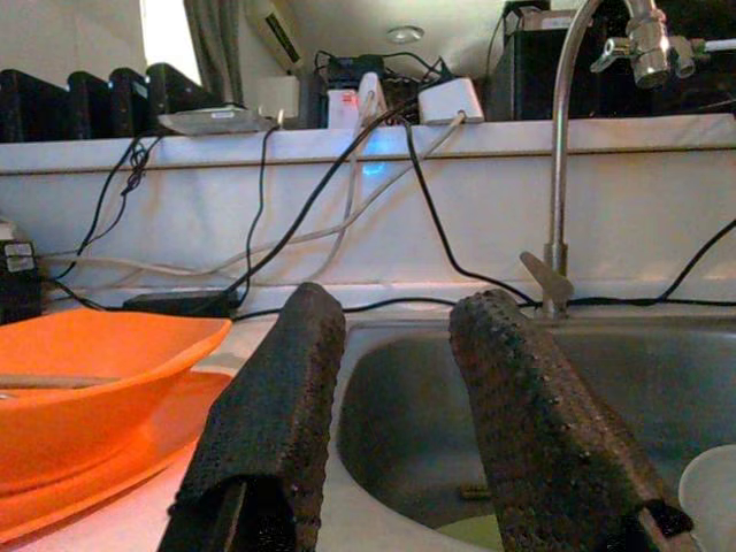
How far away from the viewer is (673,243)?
1.899ft

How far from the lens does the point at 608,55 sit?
35.4cm

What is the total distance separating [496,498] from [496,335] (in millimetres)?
28

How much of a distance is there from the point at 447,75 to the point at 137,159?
0.384 metres

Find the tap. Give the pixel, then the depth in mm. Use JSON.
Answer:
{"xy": [558, 151], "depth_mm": 512}

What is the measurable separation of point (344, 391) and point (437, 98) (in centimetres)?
35.2

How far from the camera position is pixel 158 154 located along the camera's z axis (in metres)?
0.588

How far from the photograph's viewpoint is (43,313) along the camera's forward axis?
0.594m

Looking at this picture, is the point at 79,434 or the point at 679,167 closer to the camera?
the point at 79,434

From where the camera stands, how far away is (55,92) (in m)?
0.684

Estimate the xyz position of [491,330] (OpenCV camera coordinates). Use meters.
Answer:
(0.023, 0.011, 0.086)

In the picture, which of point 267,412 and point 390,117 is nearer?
point 267,412

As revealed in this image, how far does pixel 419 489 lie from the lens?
0.486 m

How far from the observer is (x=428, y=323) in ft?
1.731

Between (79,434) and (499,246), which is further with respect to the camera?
(499,246)

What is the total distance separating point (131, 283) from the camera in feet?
2.035

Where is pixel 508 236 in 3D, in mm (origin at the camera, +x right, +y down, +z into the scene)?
(178, -43, 581)

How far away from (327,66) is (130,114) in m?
0.281
